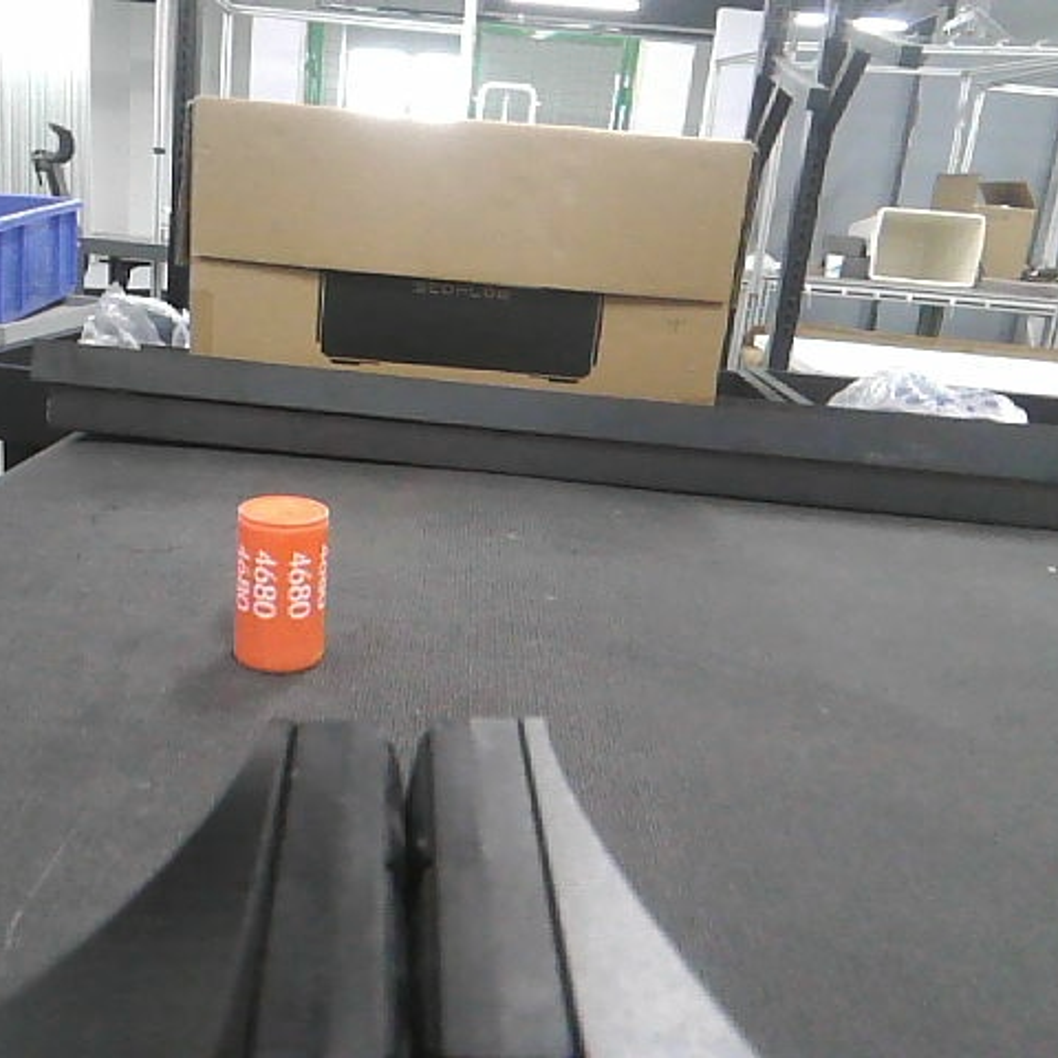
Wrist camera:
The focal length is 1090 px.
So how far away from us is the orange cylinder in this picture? 0.513 metres.
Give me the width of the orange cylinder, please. 0.043 metres.
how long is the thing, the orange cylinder 0.088 metres.
